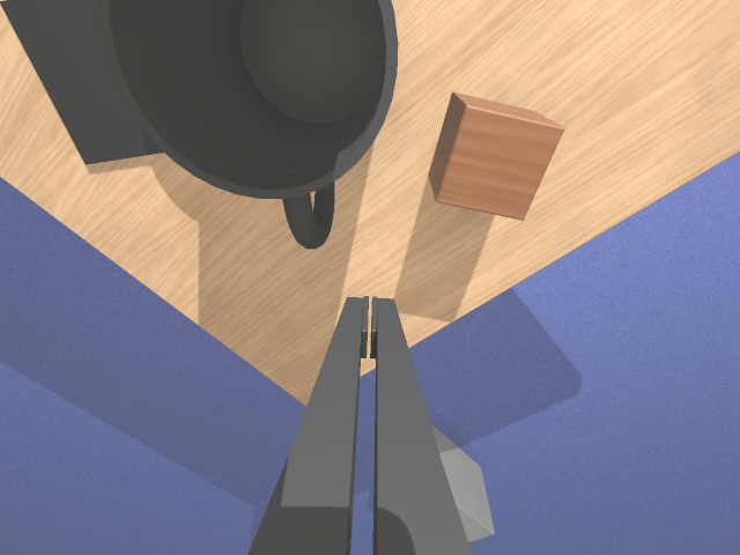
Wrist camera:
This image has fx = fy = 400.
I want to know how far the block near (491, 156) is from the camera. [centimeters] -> 17.4 cm
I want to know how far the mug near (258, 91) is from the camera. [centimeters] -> 19.7 cm
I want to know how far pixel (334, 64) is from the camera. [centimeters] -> 19.2 cm
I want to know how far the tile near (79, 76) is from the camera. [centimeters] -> 20.0 cm
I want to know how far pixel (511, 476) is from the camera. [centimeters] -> 166.0 cm
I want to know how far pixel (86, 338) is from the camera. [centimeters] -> 133.9 cm
